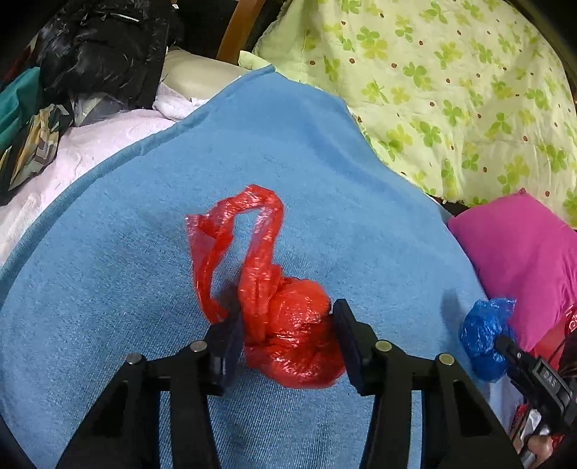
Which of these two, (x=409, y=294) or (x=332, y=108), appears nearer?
(x=409, y=294)

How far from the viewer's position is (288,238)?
198mm

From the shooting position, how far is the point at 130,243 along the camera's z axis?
13.4 centimetres

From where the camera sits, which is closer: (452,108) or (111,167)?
(111,167)

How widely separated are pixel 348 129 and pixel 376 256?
0.303 m

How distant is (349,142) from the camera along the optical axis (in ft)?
1.267

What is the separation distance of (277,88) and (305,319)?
1.380 feet

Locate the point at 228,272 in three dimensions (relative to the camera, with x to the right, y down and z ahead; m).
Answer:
(-0.042, 0.018, 0.153)

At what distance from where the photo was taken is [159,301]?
0.393 feet

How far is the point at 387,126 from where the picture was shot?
0.550m

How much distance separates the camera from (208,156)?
23.6 cm

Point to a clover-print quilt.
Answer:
(451,90)

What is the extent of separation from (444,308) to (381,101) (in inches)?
24.48

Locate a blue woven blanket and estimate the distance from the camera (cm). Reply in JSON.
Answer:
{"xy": [325, 162], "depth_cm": 33.4}

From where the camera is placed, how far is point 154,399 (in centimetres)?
5.5

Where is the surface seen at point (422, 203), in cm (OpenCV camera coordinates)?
(30.2, -9.9, 42.4)

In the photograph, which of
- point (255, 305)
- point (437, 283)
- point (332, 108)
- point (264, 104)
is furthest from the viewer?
point (332, 108)

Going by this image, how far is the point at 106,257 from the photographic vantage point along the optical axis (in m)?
0.119

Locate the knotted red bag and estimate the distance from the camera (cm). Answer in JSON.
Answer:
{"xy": [289, 332], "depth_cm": 10.5}

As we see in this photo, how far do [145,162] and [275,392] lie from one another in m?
0.247
